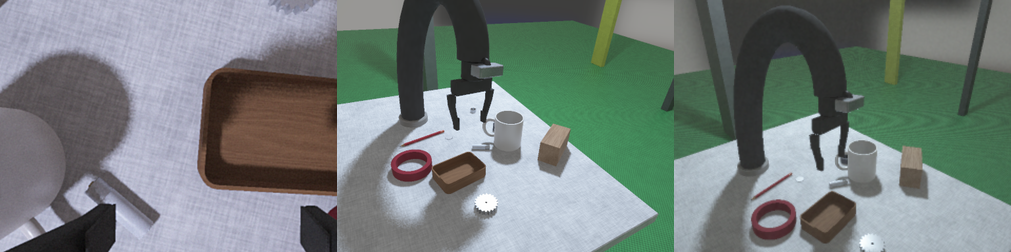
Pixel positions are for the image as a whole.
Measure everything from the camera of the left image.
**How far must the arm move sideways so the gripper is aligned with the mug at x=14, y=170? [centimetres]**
left 9.4

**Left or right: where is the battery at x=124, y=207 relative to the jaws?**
left

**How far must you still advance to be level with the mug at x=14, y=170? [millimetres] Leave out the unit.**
23

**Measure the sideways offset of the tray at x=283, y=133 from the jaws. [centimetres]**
right 5.7

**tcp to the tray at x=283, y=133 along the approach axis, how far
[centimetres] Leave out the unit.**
11.4

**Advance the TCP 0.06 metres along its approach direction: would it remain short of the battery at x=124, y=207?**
yep

